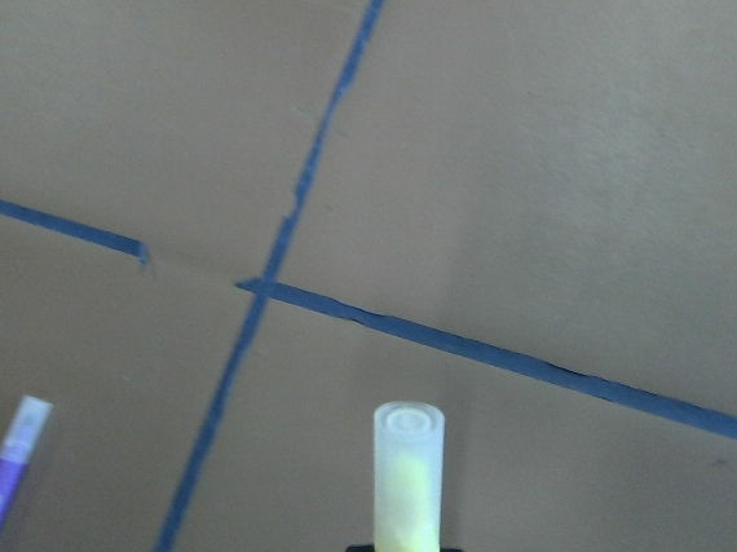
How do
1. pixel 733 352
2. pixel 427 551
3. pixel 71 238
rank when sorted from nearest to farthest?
1. pixel 427 551
2. pixel 733 352
3. pixel 71 238

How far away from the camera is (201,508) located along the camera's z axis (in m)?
0.319

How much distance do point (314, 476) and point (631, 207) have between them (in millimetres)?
220

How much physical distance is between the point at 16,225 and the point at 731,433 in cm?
44.3

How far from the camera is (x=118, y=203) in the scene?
395 millimetres

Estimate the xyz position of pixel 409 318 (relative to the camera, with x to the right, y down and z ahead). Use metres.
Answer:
(0.022, 0.023, 0.329)

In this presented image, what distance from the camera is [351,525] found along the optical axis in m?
0.301

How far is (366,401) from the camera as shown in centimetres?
31.9

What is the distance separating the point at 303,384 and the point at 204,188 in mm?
147

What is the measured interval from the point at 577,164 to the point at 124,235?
282 millimetres

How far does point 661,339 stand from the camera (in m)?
0.299

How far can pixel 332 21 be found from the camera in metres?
0.405

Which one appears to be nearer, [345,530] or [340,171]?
[345,530]

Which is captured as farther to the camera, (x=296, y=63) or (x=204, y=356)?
(x=296, y=63)

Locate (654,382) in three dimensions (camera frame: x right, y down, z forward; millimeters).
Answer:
(138, 51, 294)

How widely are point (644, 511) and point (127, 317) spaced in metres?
0.299

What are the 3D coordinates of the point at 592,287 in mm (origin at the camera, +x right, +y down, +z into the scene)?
(116, 6, 314)

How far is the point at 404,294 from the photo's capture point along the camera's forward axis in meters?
0.334

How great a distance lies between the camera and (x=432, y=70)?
0.376 m

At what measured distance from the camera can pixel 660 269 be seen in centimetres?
31.0

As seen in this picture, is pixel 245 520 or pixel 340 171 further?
pixel 340 171

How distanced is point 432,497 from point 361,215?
23.2 centimetres

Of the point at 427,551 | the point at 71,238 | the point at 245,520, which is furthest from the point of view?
the point at 71,238
